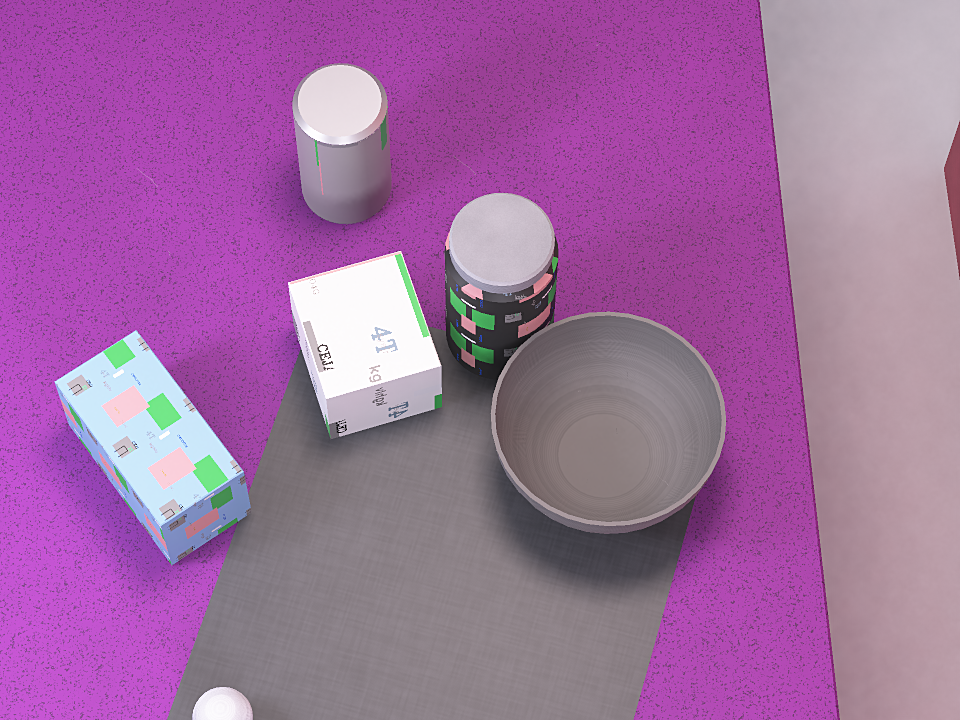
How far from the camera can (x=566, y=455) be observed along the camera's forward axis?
5.932 feet

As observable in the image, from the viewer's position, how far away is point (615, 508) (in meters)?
1.788

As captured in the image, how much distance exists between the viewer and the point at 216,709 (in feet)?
5.544

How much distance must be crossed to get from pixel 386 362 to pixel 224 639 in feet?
0.712

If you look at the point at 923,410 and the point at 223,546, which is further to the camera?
the point at 923,410

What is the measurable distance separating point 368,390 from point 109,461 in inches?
7.13

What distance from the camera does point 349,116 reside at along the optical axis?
1790 mm

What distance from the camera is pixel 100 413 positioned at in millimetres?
1744

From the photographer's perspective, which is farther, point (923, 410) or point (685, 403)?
point (923, 410)

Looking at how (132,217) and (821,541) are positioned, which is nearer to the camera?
(132,217)

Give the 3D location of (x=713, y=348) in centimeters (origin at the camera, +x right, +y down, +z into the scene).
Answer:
(16.7, -0.8, 185.0)

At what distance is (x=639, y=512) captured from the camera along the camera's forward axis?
1.778 metres

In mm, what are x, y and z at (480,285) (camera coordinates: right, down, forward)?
(0, -49, 1713)

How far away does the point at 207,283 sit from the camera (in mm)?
1870

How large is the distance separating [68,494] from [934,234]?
1.103 m

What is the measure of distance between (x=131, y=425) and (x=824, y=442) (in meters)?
0.938

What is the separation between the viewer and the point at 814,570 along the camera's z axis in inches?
69.96
